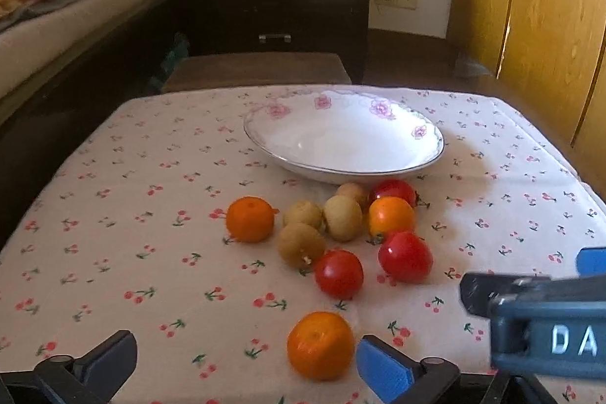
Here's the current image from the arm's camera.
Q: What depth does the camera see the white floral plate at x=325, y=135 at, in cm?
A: 35.1 cm
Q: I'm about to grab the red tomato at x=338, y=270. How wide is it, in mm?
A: 29 mm
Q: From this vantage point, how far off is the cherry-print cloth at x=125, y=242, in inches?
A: 10.2 in
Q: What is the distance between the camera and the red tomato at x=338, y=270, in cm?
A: 20.7 cm
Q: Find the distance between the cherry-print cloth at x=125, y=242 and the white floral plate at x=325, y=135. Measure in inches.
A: 8.7 in
